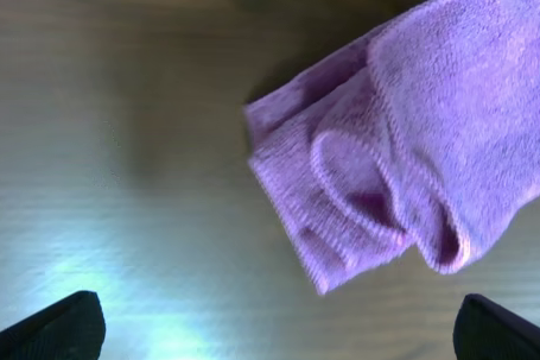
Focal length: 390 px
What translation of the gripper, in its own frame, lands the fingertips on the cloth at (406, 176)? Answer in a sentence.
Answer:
Your fingertips get to the cloth if you move the hand 5.5 cm to the right, 0.2 cm up and 7.3 cm forward.
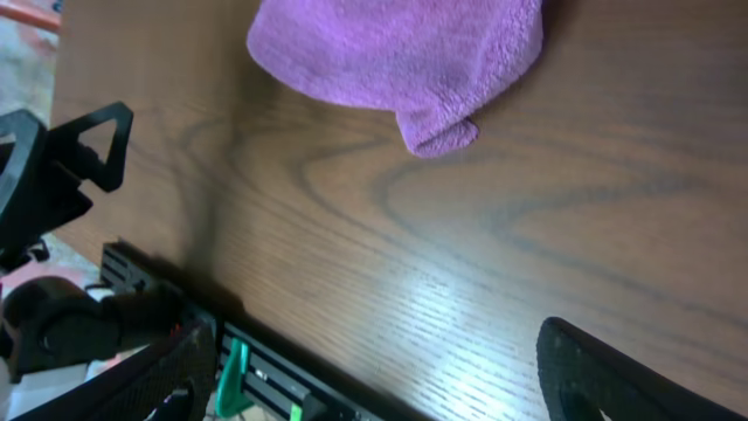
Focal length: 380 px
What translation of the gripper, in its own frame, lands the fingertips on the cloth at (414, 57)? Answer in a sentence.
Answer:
Your fingertips get to the cloth if you move the hand 3.1 cm to the right, 5.7 cm up and 22.6 cm forward.
